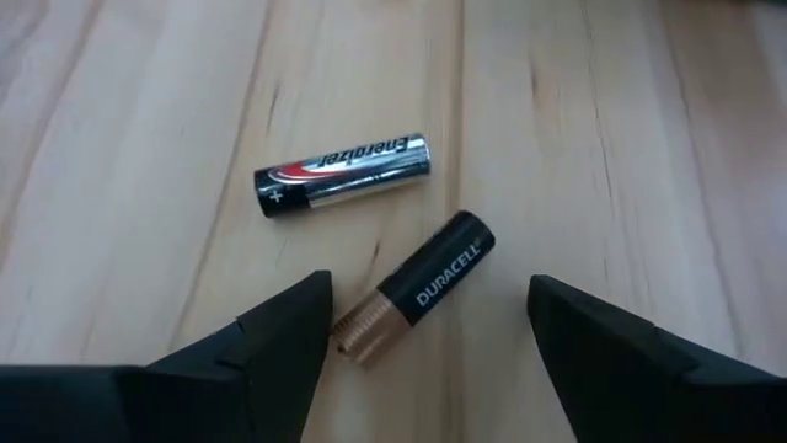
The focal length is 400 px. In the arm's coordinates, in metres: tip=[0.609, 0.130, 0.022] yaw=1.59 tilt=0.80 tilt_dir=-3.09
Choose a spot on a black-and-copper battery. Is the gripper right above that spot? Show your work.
Black-and-copper battery: pixel (412, 292)
Spot straight below the gripper: (434, 294)
Gap right in the image ≈ -0.006 m
Gap up in the image ≈ -0.002 m
Image right, in the arm's axes = (cos(yaw), sin(yaw)) = (cos(1.59), sin(1.59)) = (-0.019, 1.000)
Image up, in the arm's axes = (-sin(yaw), cos(yaw)) = (-1.000, -0.019)
Move = gap right × image right + gap up × image up = -0.006 × (-0.019, 1.000) + (-0.002) × (-1.000, -0.019) = (0.002, -0.006) m
Target = tip + move = (0.609, 0.130) + (0.002, -0.006) = (0.611, 0.124) m
Distance to move = √(0.002² + (-0.006)²) = 0.006 m
Lined up (within 0.02 m)? 0.006 < 0.02, so yes
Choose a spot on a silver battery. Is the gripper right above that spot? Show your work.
Silver battery: pixel (342, 174)
Spot straight below the gripper: (434, 294)
Gap right in the image ≈ -0.024 m
Gap up in the image ≈ 0.029 m
Image right, in the arm's axes = (cos(yaw), sin(yaw)) = (cos(1.59), sin(1.59)) = (-0.019, 1.000)
Image up, in the arm's axes = (-sin(yaw), cos(yaw)) = (-1.000, -0.019)
Move = gap right × image right + gap up × image up = -0.024 × (-0.019, 1.000) + 0.029 × (-1.000, -0.019) = (-0.029, -0.025) m
Target = tip + move = (0.609, 0.130) + (-0.029, -0.025) = (0.580, 0.105) m
Distance to move = √((-0.029)² + (-0.025)²) = 0.038 m
Lined up (within 0.02 m)? 0.038 ≥ 0.02, so no
